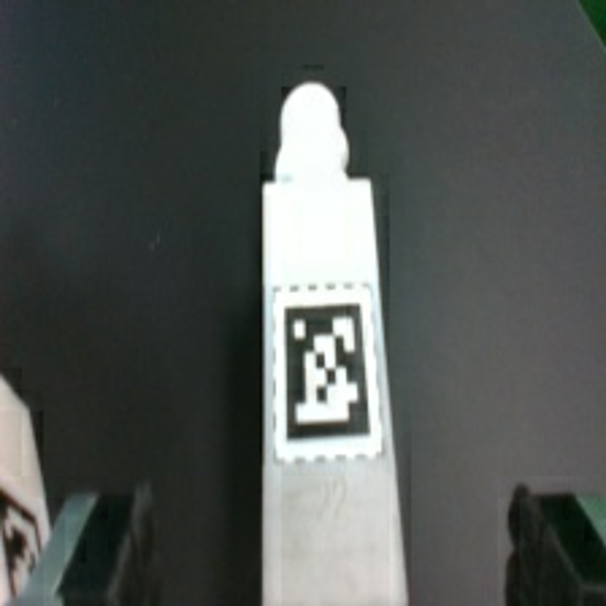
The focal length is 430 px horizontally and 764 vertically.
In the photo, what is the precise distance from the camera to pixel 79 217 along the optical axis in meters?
0.149

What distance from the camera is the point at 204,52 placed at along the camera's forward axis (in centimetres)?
17.2

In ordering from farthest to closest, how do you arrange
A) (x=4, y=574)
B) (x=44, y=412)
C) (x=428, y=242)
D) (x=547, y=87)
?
(x=547, y=87)
(x=428, y=242)
(x=44, y=412)
(x=4, y=574)

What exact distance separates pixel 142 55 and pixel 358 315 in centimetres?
11.5

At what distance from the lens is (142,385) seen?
0.438 feet

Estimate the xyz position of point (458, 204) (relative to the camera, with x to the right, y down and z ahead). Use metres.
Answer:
(0.056, -0.019, 0.157)

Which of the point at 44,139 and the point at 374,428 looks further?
the point at 44,139

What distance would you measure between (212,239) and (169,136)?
0.031 meters

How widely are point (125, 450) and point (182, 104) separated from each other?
0.077 m

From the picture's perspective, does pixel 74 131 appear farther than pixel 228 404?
Yes

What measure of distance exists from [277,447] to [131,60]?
0.119 m

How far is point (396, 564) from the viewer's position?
92 mm

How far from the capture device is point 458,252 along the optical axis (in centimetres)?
15.2

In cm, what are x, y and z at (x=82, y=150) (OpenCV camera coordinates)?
(-8.2, -3.1, 15.7)

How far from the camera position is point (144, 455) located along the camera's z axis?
12.7 centimetres

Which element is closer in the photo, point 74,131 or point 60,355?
point 60,355

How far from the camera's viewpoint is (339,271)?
0.367 feet

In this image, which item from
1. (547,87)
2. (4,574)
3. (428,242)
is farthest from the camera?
(547,87)

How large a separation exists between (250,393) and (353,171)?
0.062 meters

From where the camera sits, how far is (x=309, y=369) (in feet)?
0.342

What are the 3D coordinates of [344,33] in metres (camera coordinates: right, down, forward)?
(0.016, -0.062, 0.179)

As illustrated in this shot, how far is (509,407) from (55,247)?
15.3cm

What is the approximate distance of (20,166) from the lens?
6.06 inches
